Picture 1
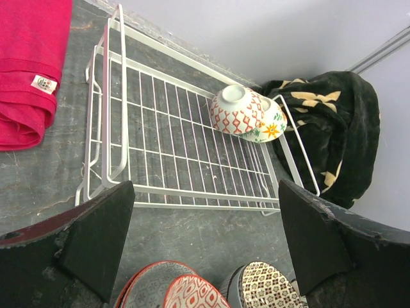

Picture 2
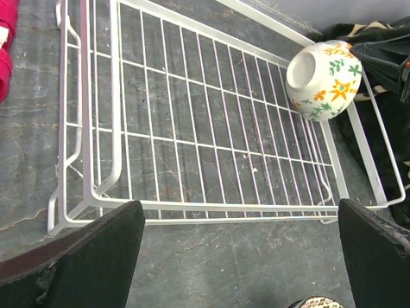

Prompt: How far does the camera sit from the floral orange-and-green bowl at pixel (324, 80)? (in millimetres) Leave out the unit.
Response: 466

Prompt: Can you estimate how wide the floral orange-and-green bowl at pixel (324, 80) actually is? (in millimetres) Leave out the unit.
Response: 110

